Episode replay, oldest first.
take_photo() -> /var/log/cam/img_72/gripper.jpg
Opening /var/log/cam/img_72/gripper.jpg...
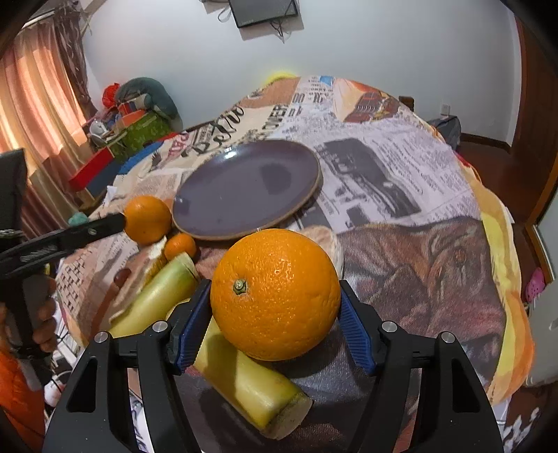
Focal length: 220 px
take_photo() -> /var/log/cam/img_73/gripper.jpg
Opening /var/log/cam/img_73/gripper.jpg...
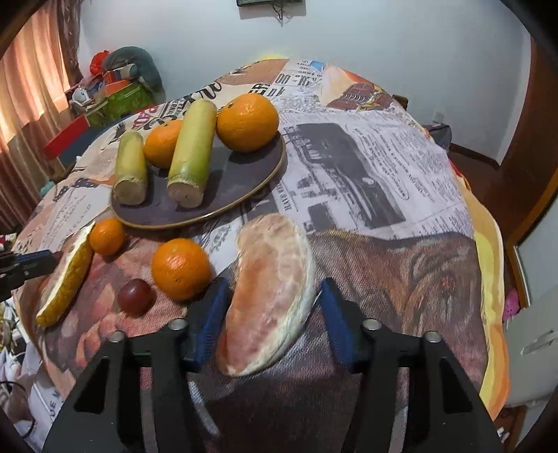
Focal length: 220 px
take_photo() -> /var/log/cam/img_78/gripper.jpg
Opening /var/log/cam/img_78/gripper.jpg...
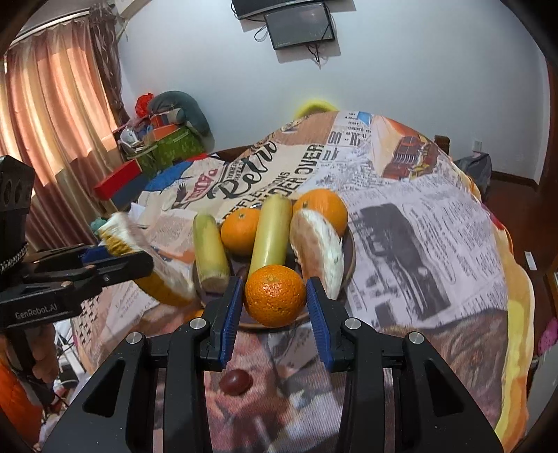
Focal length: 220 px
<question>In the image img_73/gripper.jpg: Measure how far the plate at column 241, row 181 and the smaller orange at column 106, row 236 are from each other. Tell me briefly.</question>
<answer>Somewhere around 12.4 cm.</answer>
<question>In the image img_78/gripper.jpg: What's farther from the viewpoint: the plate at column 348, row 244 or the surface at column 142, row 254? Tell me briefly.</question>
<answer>The plate at column 348, row 244, by depth.</answer>
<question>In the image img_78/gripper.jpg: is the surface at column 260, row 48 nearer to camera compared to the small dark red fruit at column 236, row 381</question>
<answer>No</answer>
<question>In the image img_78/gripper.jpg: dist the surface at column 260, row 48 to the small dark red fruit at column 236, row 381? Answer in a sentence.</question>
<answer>They're about 164.1 cm apart.</answer>
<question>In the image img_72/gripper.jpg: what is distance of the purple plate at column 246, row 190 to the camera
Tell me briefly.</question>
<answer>Depth: 27.0 cm.</answer>
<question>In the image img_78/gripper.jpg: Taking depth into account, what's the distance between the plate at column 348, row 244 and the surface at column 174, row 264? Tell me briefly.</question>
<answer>~23.2 cm</answer>
